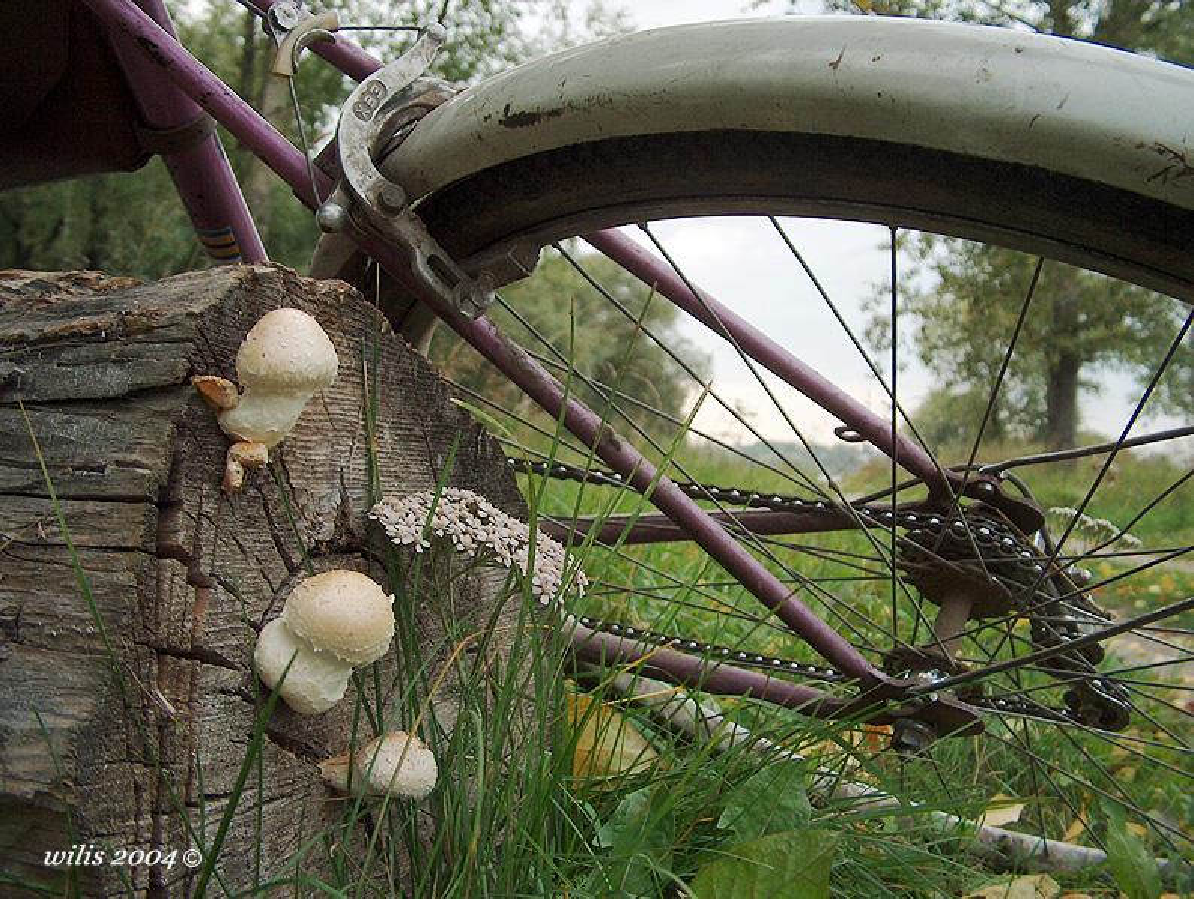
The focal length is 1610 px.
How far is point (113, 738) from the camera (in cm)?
61.0
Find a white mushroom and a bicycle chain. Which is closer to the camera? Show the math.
White mushroom: pixel (269, 387), depth ≈ 64.1 cm
Bicycle chain: pixel (922, 547), depth ≈ 87.6 cm
Compare the depths: 64.1 < 87.6
Answer: white mushroom
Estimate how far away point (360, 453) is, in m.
0.715
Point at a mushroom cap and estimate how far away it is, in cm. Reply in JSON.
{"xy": [342, 615], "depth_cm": 62.6}
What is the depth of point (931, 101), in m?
0.620
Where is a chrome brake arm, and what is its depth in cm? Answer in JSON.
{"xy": [388, 196], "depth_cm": 73.5}
